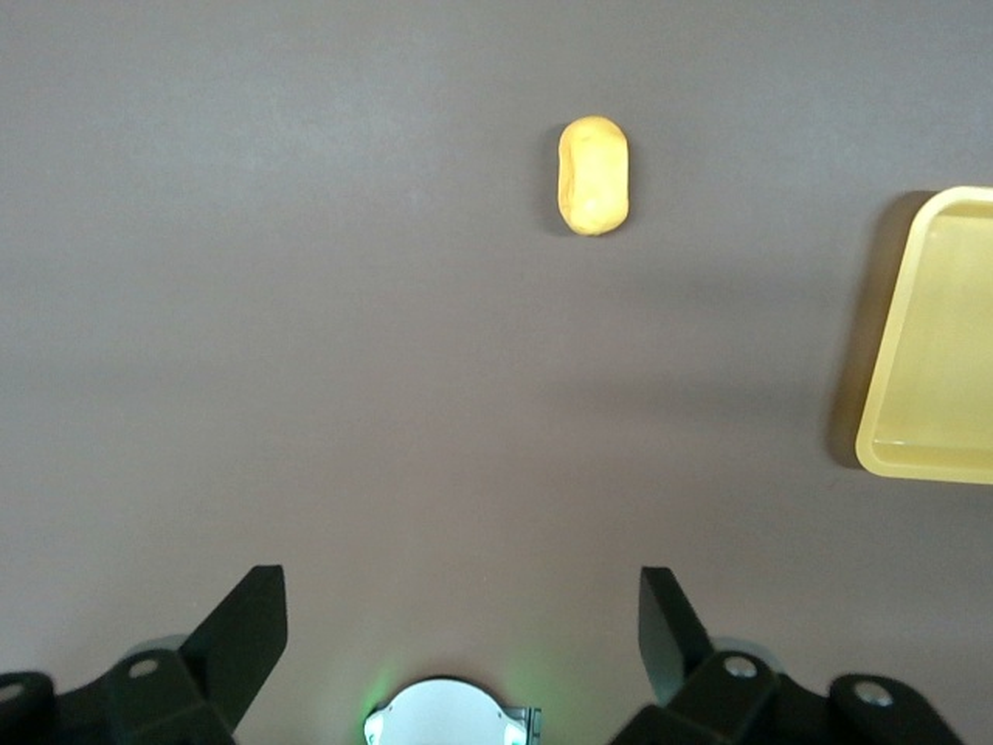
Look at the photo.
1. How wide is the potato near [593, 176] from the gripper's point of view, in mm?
56 mm
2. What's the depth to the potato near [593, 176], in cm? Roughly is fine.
46 cm
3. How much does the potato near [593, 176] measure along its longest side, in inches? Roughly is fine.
4 in
